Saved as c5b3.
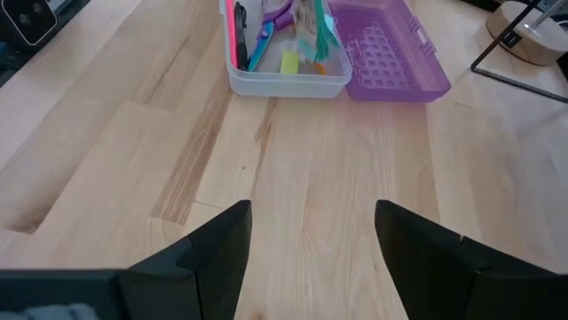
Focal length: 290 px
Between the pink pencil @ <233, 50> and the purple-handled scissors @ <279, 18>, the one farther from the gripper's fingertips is the purple-handled scissors.
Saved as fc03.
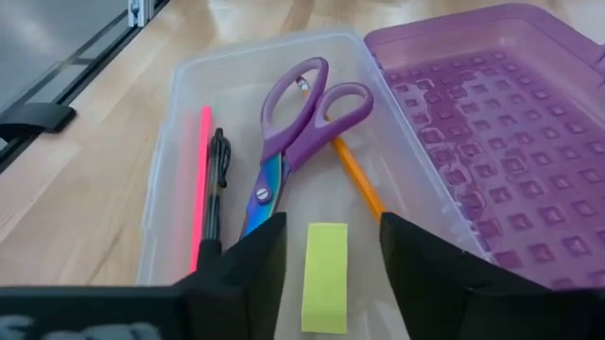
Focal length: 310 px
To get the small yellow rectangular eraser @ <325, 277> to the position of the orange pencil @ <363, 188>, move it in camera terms 2.3 centimeters to the right, 3.8 centimeters up and 3.0 centimeters forward.
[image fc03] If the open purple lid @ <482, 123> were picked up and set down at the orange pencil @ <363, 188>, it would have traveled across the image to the left.
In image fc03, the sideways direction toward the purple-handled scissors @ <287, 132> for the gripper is left.
